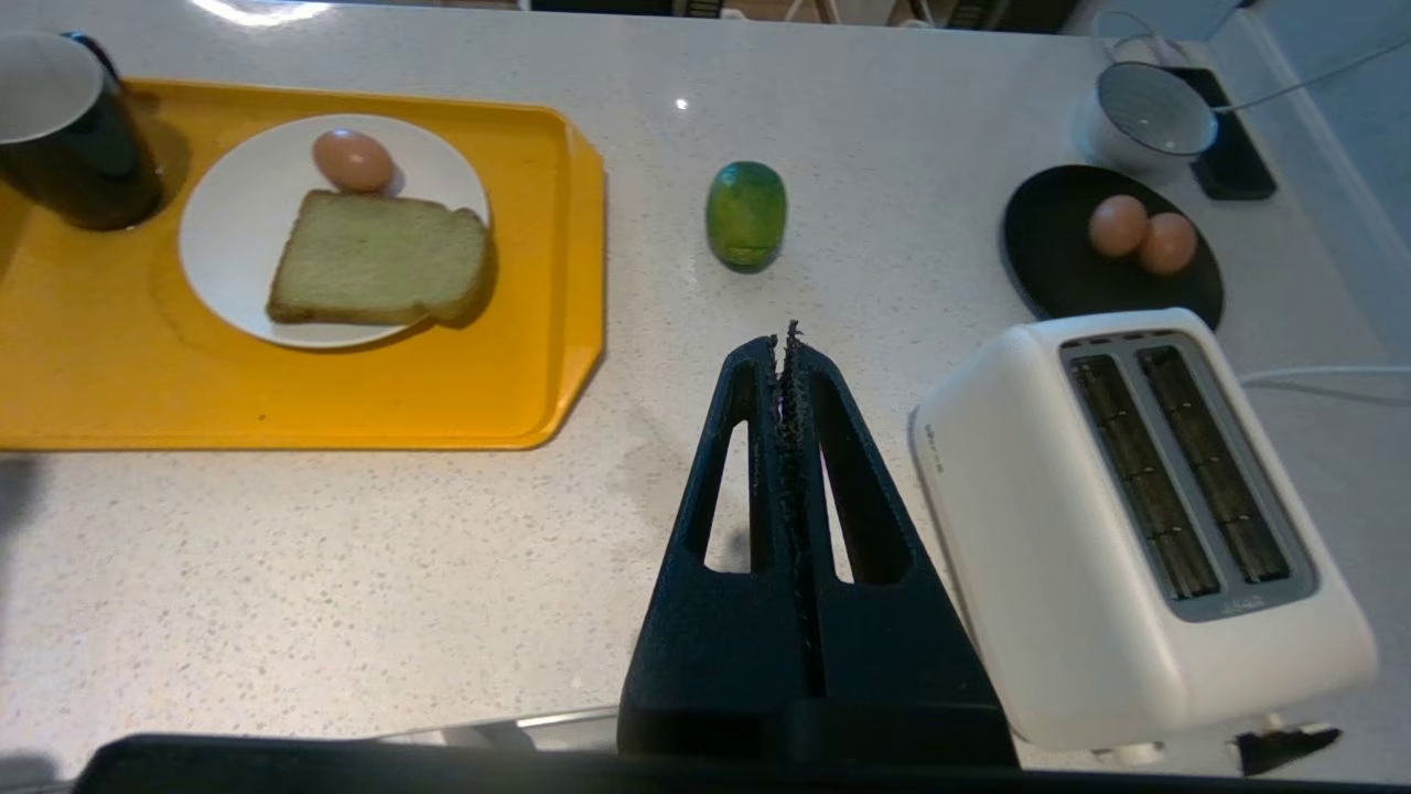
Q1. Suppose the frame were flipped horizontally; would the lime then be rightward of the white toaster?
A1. yes

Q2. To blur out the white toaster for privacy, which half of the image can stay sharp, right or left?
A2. left

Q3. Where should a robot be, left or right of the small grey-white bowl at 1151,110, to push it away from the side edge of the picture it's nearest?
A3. right

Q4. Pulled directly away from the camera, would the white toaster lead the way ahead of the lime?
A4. no

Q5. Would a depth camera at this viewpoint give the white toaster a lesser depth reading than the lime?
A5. yes

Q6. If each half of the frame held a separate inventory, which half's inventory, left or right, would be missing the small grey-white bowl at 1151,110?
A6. left

